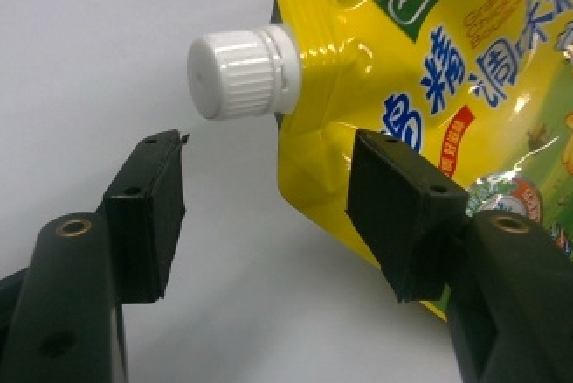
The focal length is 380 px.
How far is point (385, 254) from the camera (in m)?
0.089
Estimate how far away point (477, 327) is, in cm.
6.7
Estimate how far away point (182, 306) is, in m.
0.140
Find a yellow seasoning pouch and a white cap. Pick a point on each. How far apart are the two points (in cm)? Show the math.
Yellow seasoning pouch: at (456, 58), depth ≈ 11.8 cm
White cap: at (243, 70), depth ≈ 8.9 cm
Offset in the image plane ≈ 6.8 cm
Depth offset = 11.8 − 8.9 = 2.9 cm
Distance = √(offset in the image plane² + depth offset²) = √(6.8² + 2.9²) = 7.4 cm
